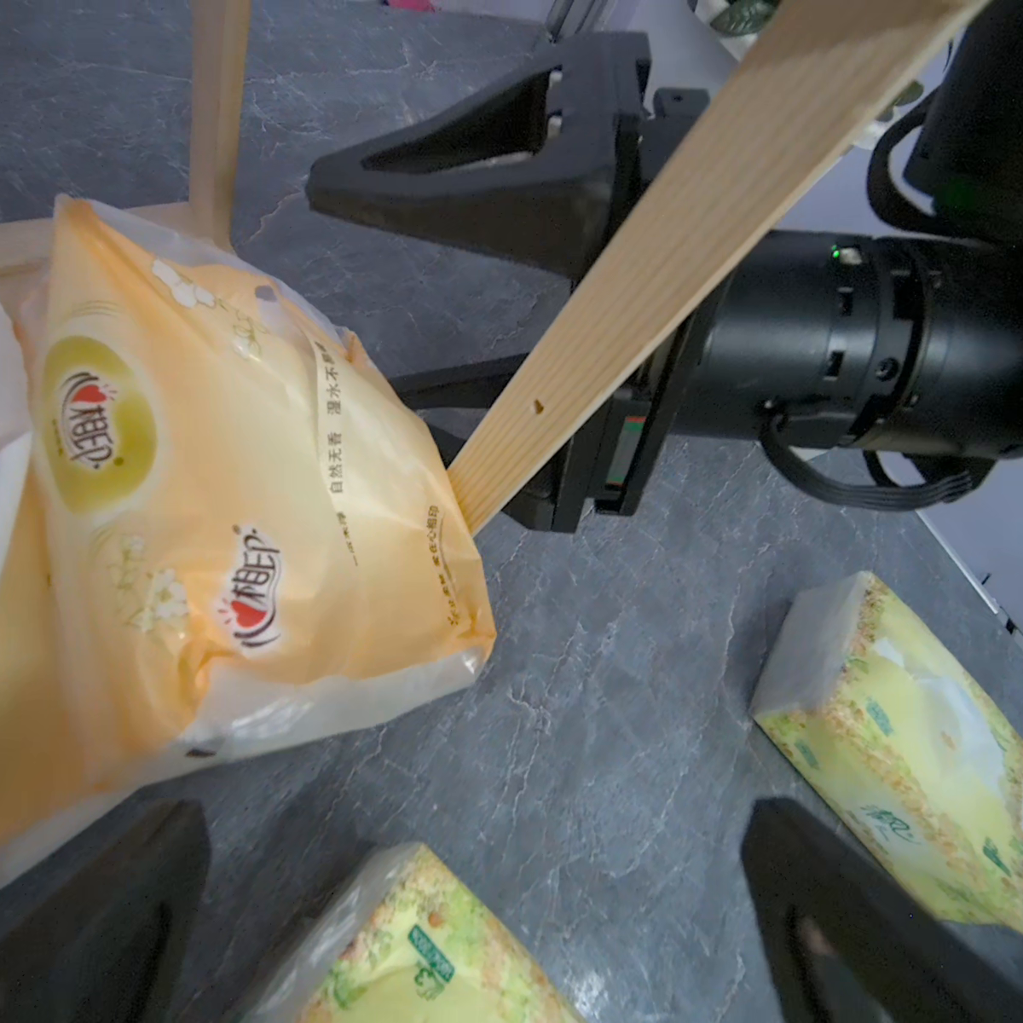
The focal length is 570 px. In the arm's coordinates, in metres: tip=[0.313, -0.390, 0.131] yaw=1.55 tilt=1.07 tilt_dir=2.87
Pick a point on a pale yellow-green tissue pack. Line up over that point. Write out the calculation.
Pale yellow-green tissue pack: at (875, 712)
Going straight down, the gripper lands at: (322, 855)
Gap right in the image ≈ 0.224 m
Gap up in the image ≈ 0.051 m
Image right, in the arm's axes = (cos(yaw), sin(yaw)) = (cos(1.55), sin(1.55)) = (0.021, 1.000)
Image up, in the arm's axes = (-sin(yaw), cos(yaw)) = (-1.000, 0.021)
Move = gap right · image right + gap up · image up = 0.224 · (0.021, 1.000) + 0.051 · (-1.000, 0.021) = (-0.046, 0.225) m
Target = tip + move = (0.313, -0.390) + (-0.046, 0.225) = (0.267, -0.165) m
Length of the move = √((-0.046)² + 0.225²) = 0.230 m
Lined up before moving (within 0.02 m)? 0.230 ≥ 0.02, so no
